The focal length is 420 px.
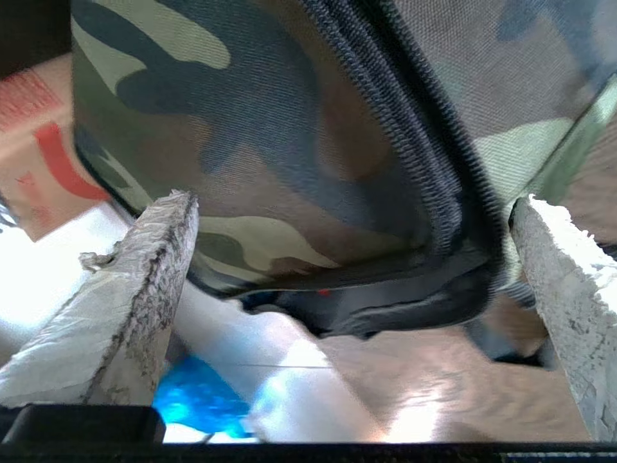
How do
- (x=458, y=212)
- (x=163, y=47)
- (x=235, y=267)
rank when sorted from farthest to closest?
1. (x=235, y=267)
2. (x=163, y=47)
3. (x=458, y=212)

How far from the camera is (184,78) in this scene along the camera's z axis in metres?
0.187

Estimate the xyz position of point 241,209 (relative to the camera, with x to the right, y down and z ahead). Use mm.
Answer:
(-37, -12, 231)

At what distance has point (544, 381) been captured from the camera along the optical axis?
0.387 metres

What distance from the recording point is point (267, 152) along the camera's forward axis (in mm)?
186

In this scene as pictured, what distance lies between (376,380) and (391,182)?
56.2 centimetres

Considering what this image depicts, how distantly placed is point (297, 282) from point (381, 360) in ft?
1.294

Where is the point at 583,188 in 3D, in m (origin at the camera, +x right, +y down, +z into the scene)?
(0.178, -0.028, 0.262)

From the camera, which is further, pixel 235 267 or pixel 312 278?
pixel 235 267

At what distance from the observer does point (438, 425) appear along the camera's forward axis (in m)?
0.589

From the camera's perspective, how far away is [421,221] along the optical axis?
0.502 feet

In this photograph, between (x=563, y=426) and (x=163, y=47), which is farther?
(x=563, y=426)

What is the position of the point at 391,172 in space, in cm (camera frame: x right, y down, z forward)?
(3.0, -2.1, 14.7)

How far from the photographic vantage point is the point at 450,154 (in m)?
0.133

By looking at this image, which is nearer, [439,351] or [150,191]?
[150,191]

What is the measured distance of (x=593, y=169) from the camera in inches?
9.93

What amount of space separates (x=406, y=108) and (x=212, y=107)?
98 mm

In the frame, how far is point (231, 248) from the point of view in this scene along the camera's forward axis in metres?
0.272

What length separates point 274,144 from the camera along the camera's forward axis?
0.179m

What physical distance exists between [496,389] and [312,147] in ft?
1.326

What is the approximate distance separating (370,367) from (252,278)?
410mm

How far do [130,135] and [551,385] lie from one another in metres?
0.417

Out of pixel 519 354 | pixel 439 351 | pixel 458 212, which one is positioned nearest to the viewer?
pixel 458 212
